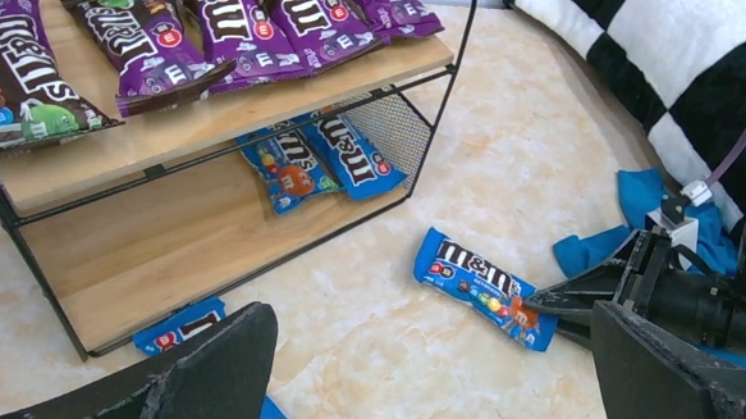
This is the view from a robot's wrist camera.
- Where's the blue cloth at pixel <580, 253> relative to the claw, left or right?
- Confirmed: right.
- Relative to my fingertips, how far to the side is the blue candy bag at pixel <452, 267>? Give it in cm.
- 1.6 centimeters to the right.
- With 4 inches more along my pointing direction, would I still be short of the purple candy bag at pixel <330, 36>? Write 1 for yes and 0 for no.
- 1
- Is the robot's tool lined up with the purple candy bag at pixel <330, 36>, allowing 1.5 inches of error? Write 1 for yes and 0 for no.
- 0
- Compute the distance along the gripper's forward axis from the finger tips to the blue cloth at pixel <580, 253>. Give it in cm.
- Around 25.9 centimeters to go.
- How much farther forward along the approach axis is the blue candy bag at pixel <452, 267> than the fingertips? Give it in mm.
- Approx. 209 millimeters.
